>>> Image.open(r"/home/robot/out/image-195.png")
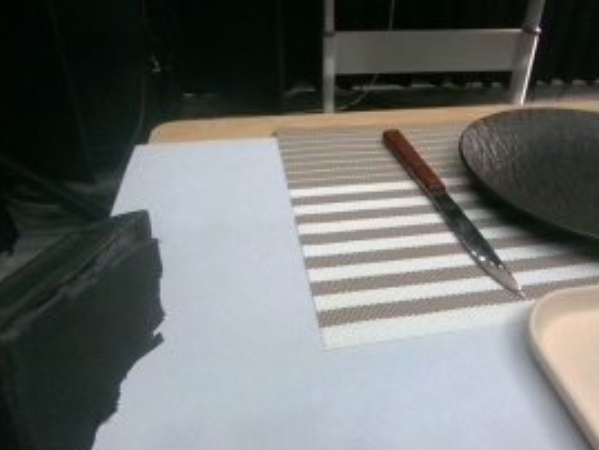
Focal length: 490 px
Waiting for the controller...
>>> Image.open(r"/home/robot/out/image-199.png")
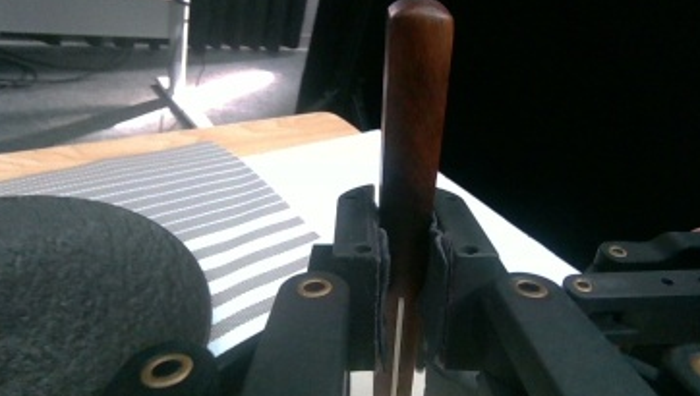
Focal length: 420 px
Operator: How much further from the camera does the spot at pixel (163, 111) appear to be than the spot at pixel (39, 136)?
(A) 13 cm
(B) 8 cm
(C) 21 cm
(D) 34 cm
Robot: (D)
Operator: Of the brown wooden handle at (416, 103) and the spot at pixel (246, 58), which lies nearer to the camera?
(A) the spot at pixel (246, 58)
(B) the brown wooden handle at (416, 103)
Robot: (B)
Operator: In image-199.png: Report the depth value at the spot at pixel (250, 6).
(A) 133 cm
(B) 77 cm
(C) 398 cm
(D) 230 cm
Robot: (D)
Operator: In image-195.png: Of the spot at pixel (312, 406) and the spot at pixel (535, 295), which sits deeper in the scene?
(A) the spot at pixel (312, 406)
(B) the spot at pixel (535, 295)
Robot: (B)
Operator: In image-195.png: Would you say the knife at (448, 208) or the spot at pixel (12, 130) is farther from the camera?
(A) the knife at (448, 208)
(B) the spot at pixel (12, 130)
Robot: (B)
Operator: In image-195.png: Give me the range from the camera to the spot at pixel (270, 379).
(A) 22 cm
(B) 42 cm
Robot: (A)
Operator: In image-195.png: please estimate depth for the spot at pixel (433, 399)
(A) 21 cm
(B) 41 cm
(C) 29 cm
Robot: (A)
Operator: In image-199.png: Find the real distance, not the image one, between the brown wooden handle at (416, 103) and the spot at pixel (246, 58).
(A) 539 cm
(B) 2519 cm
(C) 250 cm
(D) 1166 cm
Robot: (C)
